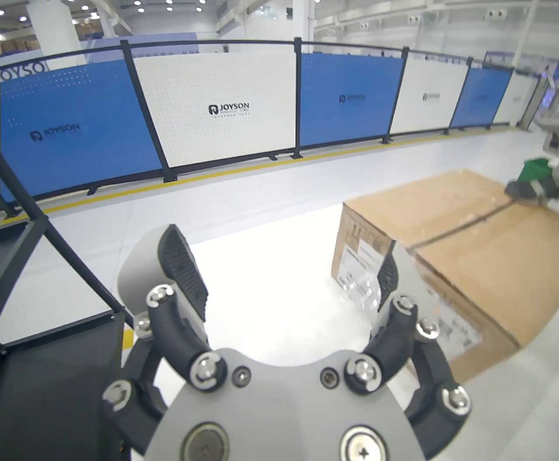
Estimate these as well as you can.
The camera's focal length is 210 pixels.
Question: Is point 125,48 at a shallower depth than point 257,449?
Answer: no

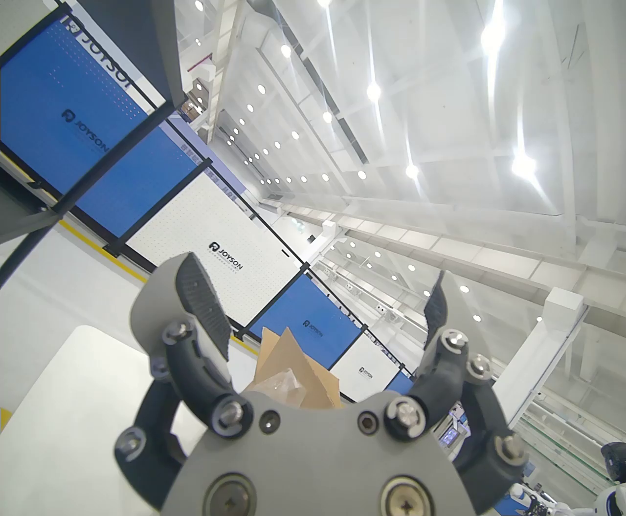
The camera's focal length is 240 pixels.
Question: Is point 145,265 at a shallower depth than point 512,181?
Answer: yes

